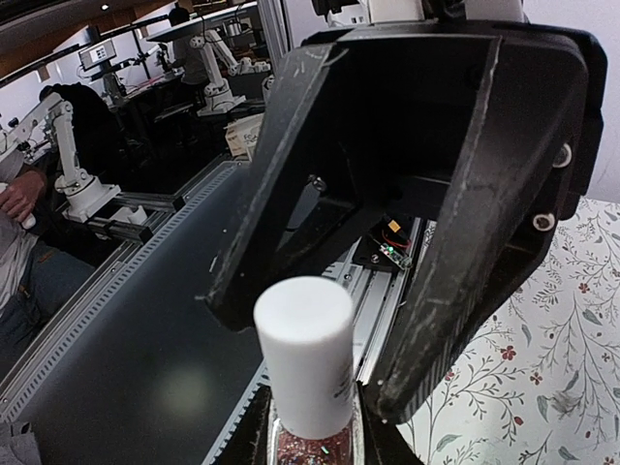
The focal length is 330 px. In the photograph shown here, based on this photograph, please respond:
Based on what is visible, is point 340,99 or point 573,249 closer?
point 340,99

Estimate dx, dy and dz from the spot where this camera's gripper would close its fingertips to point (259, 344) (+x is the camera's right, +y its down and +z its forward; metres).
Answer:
(-0.066, 0.089, 0.298)

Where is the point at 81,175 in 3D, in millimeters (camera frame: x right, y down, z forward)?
(-624, -148, 743)

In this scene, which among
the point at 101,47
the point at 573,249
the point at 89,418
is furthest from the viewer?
the point at 101,47

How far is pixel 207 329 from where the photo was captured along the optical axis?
1.389 feet

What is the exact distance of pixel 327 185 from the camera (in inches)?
4.34

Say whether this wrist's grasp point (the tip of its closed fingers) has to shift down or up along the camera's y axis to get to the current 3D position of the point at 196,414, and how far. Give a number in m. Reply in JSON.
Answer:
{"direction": "down", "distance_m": 0.159}

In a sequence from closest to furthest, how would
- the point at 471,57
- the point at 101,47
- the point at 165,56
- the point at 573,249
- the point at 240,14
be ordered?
the point at 471,57, the point at 573,249, the point at 240,14, the point at 101,47, the point at 165,56

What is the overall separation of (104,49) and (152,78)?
709 millimetres

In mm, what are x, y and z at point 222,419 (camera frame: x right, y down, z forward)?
(-98, 210, 316)

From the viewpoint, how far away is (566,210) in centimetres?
9.1

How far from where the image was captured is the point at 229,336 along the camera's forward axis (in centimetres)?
40.9

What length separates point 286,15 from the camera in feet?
1.830

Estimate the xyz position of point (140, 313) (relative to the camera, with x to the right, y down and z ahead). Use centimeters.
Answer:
(-27.1, 13.2, 46.8)

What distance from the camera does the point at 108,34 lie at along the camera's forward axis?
8.445ft

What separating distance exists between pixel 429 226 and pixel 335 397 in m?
0.486

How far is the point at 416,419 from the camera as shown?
28.0 cm

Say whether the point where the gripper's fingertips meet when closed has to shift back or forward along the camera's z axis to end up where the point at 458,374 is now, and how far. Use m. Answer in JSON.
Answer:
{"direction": "forward", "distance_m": 0.214}

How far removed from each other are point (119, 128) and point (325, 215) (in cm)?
318.8

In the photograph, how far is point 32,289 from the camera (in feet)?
2.069

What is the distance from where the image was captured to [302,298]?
0.048 metres

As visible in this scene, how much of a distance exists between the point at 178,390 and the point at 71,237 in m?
2.637

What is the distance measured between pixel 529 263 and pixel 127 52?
3906 mm

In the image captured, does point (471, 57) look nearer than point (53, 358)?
Yes

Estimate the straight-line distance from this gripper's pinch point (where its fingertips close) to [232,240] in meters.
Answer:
0.059

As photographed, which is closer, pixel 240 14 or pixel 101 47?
pixel 240 14

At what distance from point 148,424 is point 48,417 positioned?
19.5 cm
